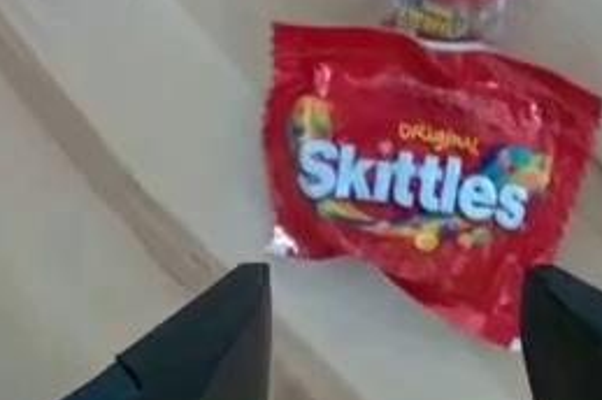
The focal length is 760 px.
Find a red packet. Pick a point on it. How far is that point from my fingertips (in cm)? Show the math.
Where the fingertips would meet: at (418, 308), depth ≈ 10.9 cm
Red packet: at (428, 138), depth ≈ 18.0 cm
Forward = object depth - fingertip depth = 18.0 - 10.9 = 7.1 cm
Right of the fingertips ≈ 0.9 cm
Down from the fingertips ≈ -2.8 cm
Distance = sqrt(forward^2 + right^2 + down^2) = sqrt(7.1^2 + 0.9^2 + (-2.8)^2) = 7.7 cm
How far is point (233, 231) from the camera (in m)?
0.212
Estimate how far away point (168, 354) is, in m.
0.077
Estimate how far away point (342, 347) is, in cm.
20.8
